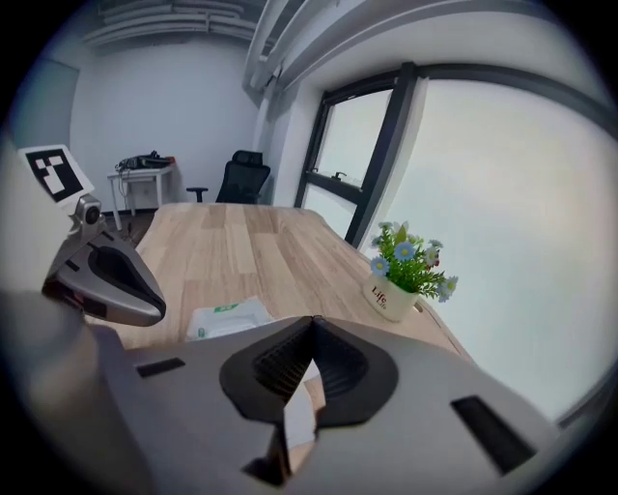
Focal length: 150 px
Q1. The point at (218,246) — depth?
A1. 0.358 m

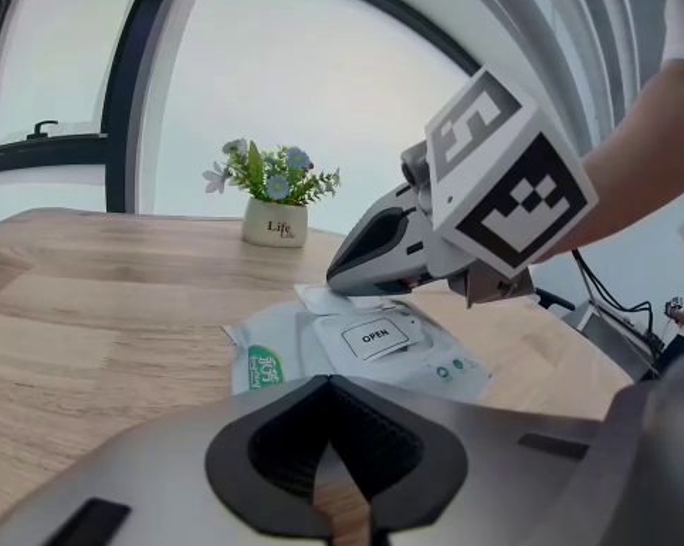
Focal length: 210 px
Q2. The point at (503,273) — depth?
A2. 0.104 m

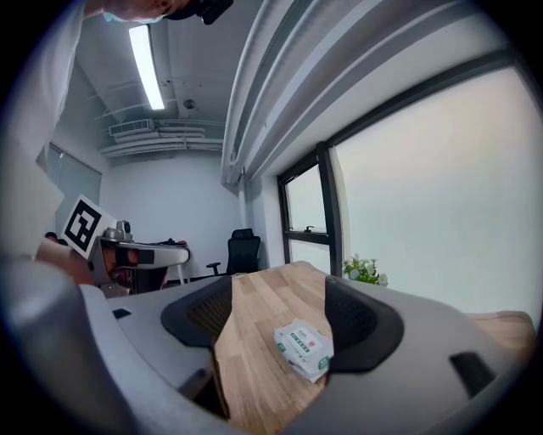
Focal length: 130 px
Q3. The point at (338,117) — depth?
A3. 0.708 m

